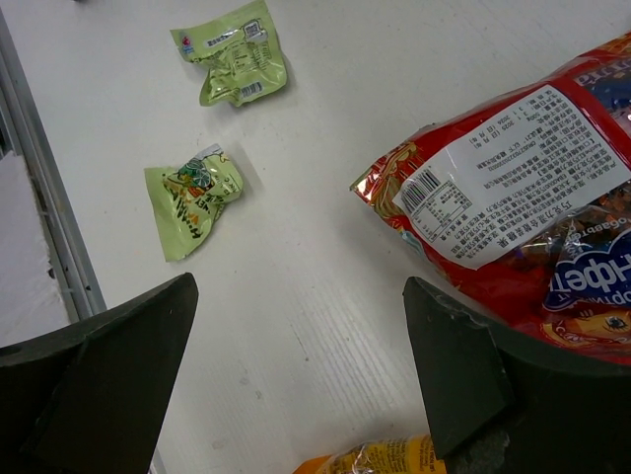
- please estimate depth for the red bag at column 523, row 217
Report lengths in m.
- The distance between the lens and the red bag at column 523, row 217 is 0.18 m.
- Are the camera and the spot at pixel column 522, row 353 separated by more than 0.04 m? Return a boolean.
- true
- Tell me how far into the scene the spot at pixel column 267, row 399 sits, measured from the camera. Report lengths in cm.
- The estimated depth of the spot at pixel column 267, row 399 from the camera is 29 cm.
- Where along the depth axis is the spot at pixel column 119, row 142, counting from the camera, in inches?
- The estimated depth of the spot at pixel column 119, row 142 from the camera is 15 in.
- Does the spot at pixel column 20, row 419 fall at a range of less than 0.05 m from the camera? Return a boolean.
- false
